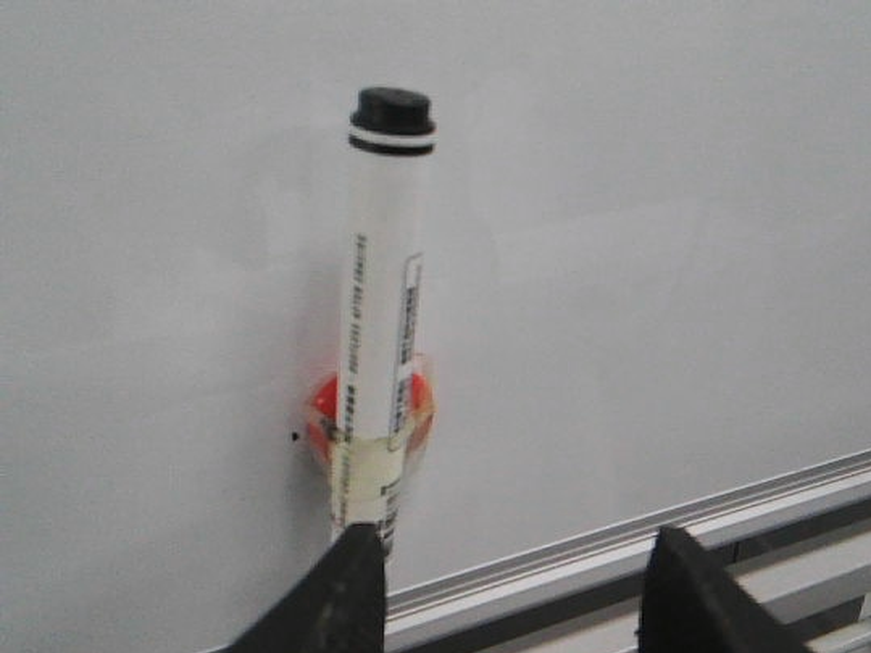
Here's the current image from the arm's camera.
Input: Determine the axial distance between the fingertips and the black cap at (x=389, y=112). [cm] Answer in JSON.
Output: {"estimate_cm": 5.0}
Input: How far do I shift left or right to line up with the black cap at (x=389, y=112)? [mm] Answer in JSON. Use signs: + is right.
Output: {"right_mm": -22}
